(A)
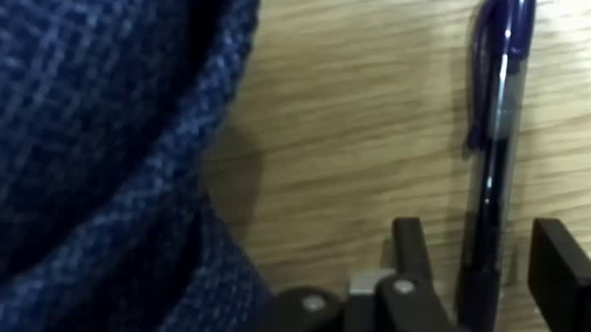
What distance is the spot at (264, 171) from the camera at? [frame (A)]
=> 172mm
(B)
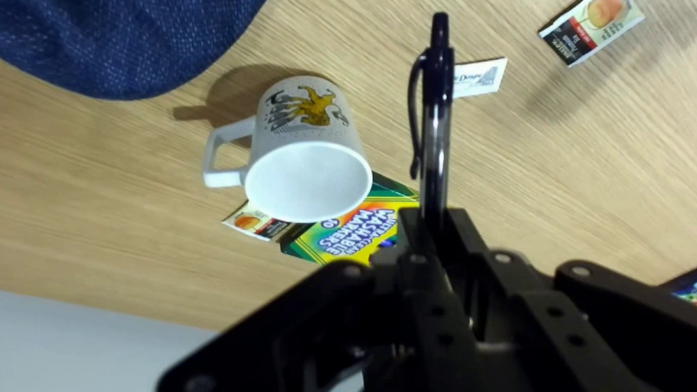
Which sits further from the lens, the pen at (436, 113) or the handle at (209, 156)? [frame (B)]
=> the handle
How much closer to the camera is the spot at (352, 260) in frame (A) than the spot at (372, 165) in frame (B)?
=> 301mm
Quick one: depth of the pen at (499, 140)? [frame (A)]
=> 157mm
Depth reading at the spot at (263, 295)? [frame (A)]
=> 153mm
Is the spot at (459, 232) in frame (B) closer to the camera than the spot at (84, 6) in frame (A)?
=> no
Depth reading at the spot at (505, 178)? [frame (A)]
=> 160mm
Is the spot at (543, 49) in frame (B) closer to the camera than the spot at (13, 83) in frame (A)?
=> no
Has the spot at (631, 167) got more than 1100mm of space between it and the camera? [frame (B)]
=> no
